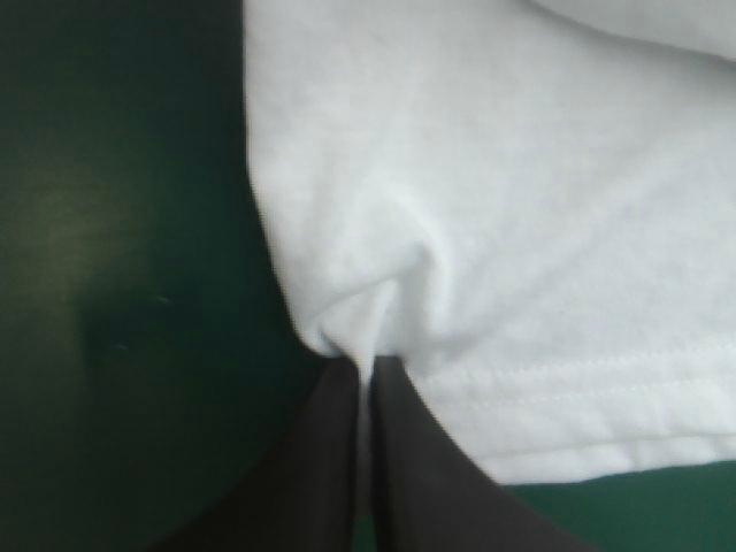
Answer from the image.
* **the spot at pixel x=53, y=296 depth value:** 4 in
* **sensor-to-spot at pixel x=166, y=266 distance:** 4 in
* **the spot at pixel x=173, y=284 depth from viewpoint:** 4 in
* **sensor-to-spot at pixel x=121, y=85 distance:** 4 in
